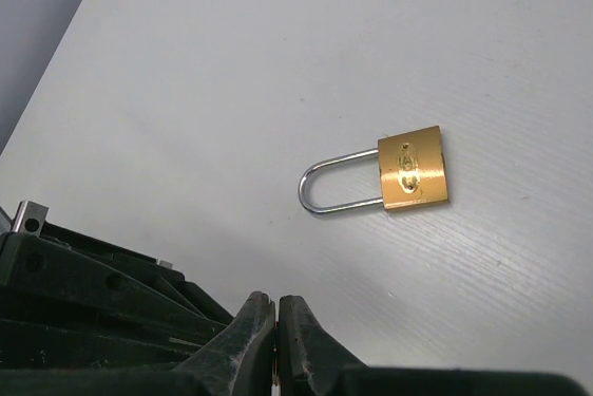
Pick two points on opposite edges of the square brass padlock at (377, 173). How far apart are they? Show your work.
True size ≈ 11.4 cm
Endpoints: (298, 186), (443, 163)
Size in the image = √((443 − 298)² + (186 − 163)²) = 147 px
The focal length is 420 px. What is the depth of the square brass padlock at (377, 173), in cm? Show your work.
Depth = focal length × true size ÷ size in the image = 420 × 11.4 ÷ 147 = 32.6 cm
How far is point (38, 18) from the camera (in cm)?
56.9
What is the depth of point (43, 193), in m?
0.525
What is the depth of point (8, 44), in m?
0.560
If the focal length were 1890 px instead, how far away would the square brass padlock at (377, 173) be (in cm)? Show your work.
Depth = focal length × true size ÷ size in the image = 1890 × 11.4 ÷ 147 = 146.6 cm
